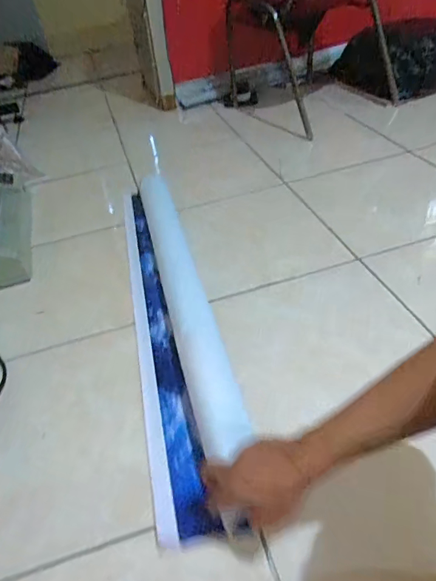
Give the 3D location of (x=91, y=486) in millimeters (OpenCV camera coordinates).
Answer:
(-189, 295, 663)

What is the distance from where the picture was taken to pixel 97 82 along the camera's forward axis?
103.52 inches

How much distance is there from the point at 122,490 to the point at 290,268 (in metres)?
0.587

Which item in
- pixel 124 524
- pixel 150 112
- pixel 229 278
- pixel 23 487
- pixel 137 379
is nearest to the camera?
pixel 124 524

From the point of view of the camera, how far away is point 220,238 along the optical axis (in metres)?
1.033

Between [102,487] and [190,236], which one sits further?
[190,236]

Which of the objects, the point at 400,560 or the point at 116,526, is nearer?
the point at 400,560

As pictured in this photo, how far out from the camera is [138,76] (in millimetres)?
2610

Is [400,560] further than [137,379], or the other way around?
[137,379]

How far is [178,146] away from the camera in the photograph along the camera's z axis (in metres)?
1.661

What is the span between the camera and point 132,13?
186.1 cm

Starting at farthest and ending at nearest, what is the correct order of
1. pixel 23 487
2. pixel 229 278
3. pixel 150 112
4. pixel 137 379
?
1. pixel 150 112
2. pixel 229 278
3. pixel 137 379
4. pixel 23 487

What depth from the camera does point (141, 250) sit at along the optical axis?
1.119 meters

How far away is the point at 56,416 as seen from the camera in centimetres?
76.5

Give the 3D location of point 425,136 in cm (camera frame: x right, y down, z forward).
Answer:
(64.5, -47.9, 137.4)

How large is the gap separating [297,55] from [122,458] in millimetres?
1745

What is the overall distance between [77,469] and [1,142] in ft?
4.164

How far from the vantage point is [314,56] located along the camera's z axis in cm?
190.2

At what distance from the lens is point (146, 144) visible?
5.926 ft

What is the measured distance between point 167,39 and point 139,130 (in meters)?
0.431

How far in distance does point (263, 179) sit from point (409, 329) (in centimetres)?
90.6

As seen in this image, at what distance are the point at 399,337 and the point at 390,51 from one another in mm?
1193

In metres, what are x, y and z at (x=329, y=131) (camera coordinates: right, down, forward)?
(0.390, -0.556, 1.545)
